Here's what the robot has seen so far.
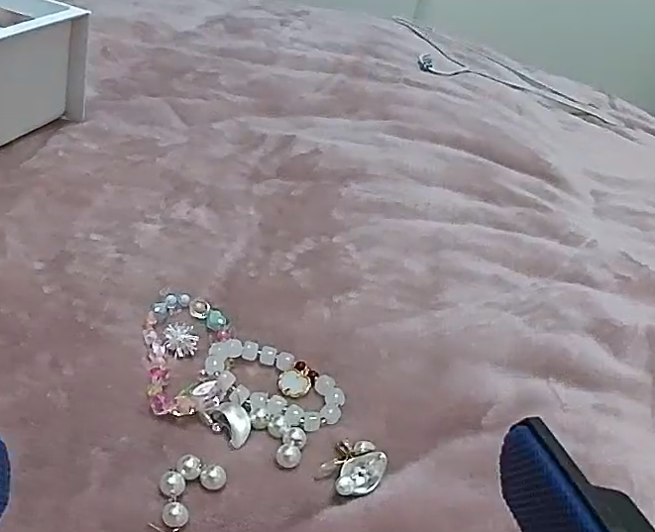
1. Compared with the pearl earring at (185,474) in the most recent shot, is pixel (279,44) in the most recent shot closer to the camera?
no
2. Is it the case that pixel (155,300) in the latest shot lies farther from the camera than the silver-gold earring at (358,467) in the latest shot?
yes
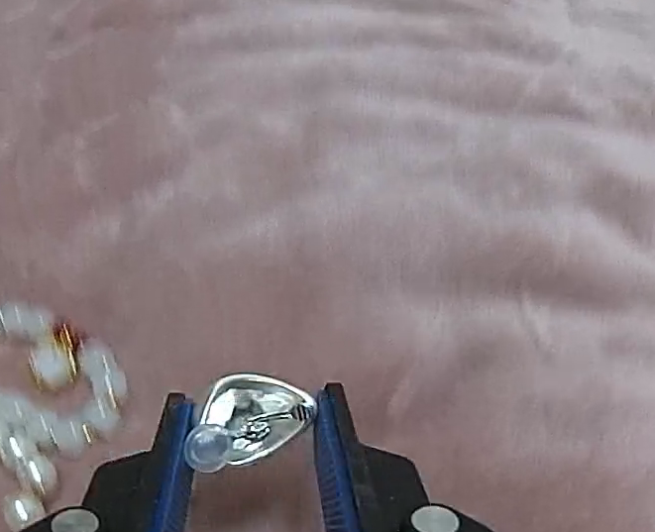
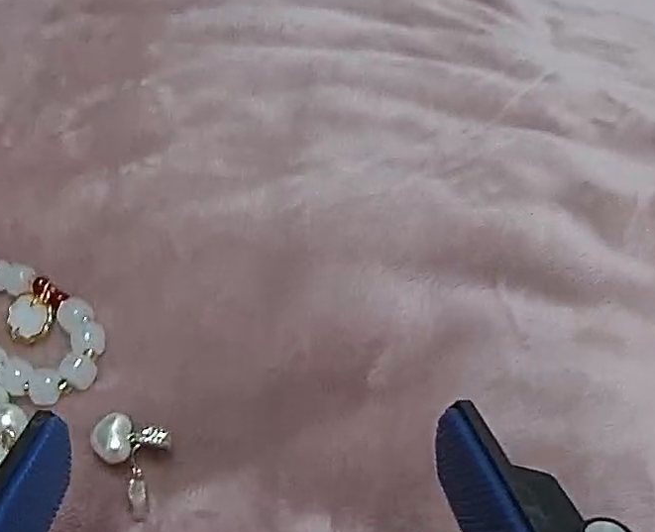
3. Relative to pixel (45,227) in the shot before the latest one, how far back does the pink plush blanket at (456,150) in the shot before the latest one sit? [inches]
1.3 inches
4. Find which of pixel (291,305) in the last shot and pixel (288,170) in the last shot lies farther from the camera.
pixel (288,170) in the last shot
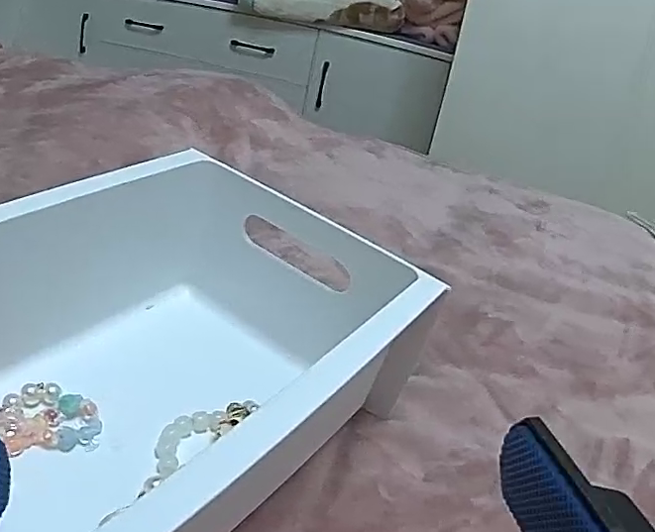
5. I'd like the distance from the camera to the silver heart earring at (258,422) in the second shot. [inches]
4.7 inches
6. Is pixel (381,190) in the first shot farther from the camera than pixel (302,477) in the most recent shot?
yes
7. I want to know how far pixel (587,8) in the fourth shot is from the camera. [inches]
42.9 inches
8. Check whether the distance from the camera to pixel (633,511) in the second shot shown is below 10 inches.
yes
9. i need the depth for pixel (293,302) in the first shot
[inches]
14.4 inches
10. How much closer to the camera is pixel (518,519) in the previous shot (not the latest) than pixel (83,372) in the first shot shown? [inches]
8.2 inches
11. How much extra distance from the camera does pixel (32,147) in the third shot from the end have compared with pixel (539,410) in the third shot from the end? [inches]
2.7 inches
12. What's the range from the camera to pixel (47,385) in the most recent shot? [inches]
11.7 inches
